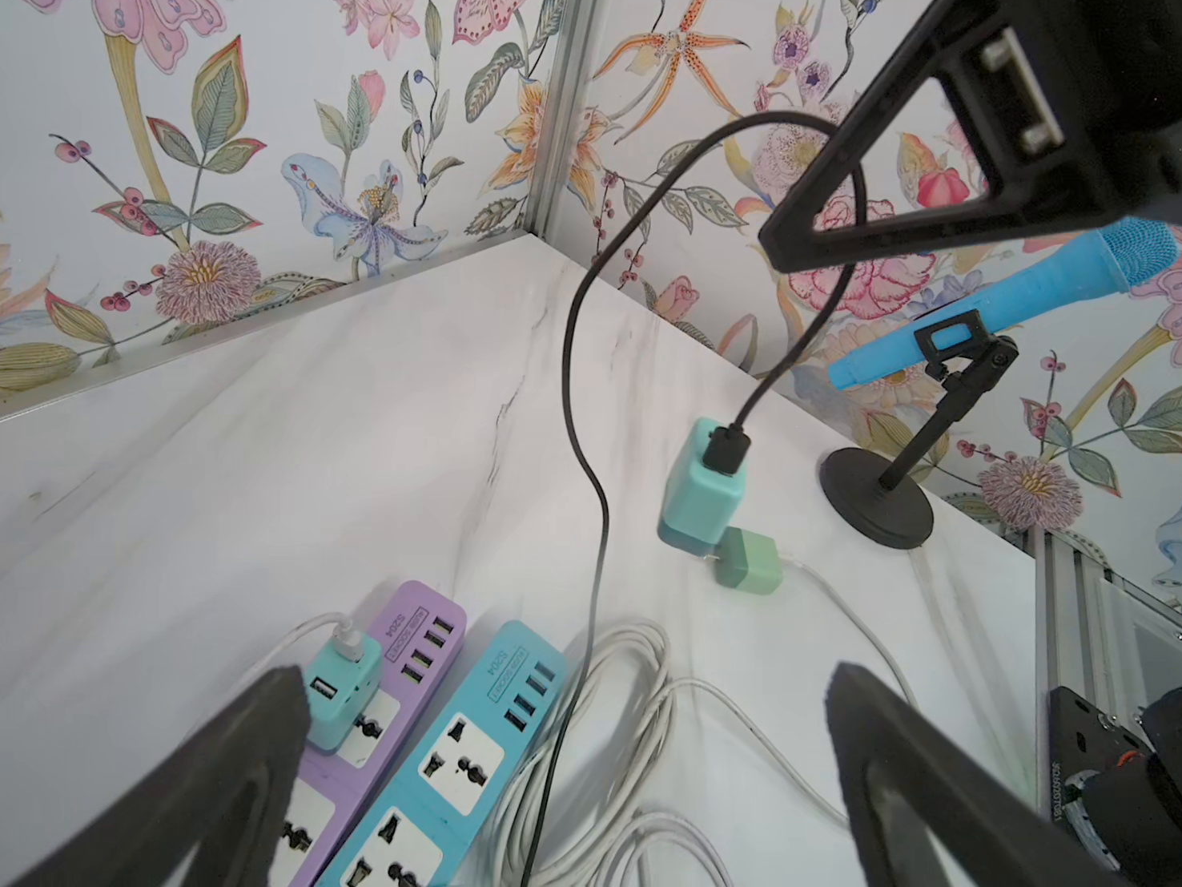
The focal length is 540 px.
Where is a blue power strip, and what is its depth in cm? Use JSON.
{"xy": [408, 844], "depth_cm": 25.0}
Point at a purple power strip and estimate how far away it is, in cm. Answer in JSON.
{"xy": [419, 624], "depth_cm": 32.5}
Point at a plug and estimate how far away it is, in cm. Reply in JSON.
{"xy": [339, 678], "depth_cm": 25.4}
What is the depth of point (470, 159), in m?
0.683
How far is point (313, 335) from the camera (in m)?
0.524
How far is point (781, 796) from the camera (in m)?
0.334
